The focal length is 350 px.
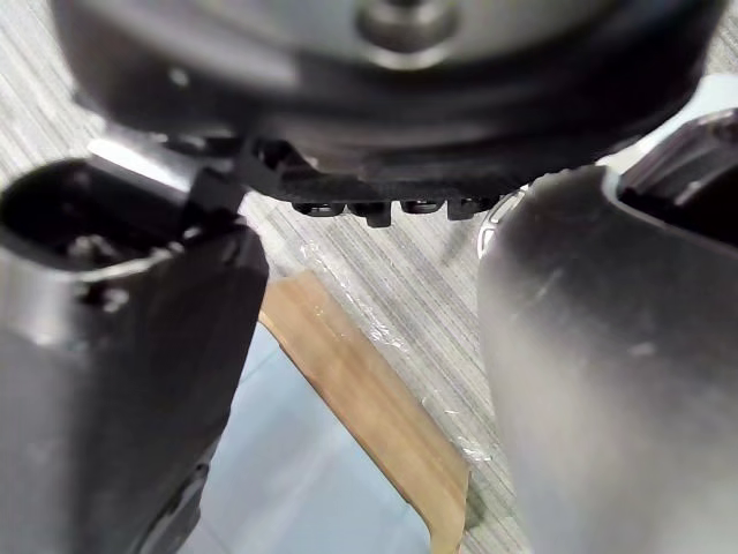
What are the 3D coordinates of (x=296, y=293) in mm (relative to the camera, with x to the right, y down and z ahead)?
(-153, 19, 677)

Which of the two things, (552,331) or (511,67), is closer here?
(511,67)

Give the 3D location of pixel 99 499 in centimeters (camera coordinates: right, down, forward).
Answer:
(-4.0, 3.1, 5.0)

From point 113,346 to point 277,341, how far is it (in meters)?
0.550

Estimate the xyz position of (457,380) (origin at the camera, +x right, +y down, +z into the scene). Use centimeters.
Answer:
(17.0, 20.0, 72.7)

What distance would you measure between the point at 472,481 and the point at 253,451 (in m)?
0.588

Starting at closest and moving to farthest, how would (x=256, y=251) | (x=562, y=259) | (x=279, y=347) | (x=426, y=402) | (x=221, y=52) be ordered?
1. (x=221, y=52)
2. (x=256, y=251)
3. (x=562, y=259)
4. (x=279, y=347)
5. (x=426, y=402)

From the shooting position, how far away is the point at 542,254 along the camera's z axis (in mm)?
100

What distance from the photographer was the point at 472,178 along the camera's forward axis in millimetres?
66

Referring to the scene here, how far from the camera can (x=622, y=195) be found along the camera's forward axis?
0.092 m

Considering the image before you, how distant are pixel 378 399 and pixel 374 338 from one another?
0.421ft

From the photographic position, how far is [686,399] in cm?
6.1

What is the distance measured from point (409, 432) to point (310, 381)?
25.9 cm

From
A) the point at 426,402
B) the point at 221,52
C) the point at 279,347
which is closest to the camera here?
the point at 221,52

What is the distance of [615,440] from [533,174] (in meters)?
0.053

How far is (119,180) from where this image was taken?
4.7 centimetres

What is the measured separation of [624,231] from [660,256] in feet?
0.038

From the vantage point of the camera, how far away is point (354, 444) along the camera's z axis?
57.1 cm

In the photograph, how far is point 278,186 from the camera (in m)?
0.069

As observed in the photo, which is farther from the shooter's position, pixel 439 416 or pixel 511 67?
pixel 439 416

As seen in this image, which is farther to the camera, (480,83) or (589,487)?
(589,487)

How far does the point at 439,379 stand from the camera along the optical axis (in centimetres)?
73.8

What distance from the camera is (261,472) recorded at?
39.6cm
